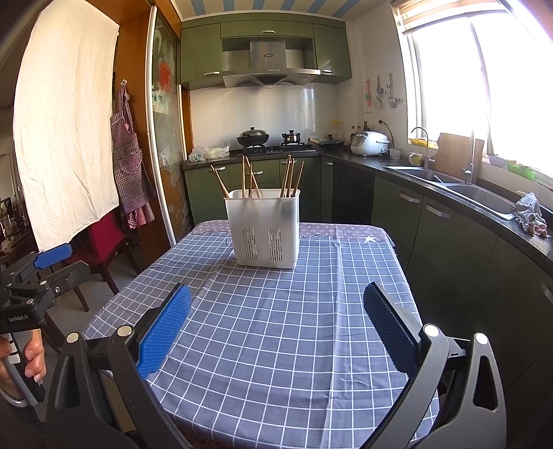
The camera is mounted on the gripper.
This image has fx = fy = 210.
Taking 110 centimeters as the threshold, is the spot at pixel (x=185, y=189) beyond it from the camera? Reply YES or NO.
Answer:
YES
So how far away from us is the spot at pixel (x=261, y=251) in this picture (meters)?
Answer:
0.437 meters
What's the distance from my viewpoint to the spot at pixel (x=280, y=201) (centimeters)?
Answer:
37.7 centimeters
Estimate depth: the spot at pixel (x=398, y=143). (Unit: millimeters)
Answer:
1478 millimeters
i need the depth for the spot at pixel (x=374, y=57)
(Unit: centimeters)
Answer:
136.3 centimeters
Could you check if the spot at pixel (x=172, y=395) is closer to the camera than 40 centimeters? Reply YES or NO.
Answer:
YES
